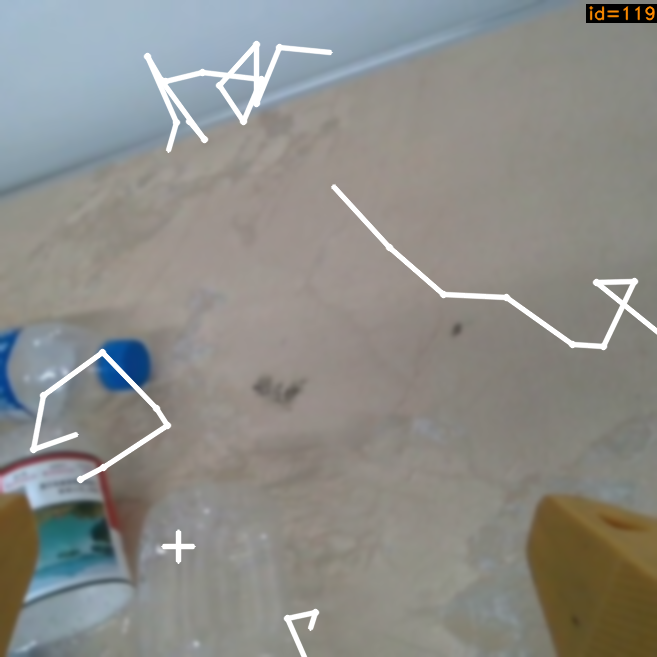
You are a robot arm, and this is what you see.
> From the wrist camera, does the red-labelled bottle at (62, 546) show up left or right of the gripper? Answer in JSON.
{"estimate": "left"}
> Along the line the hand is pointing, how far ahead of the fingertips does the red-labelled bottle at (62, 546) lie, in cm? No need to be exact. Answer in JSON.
{"estimate_cm": 9}
